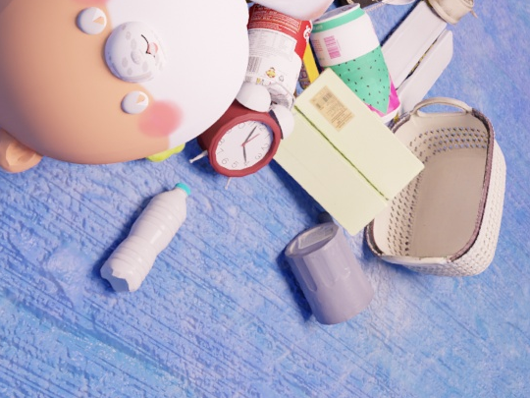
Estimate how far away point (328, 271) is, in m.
1.14
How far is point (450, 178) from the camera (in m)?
1.24
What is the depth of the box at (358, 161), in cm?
116.4
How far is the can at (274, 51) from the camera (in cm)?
113.9
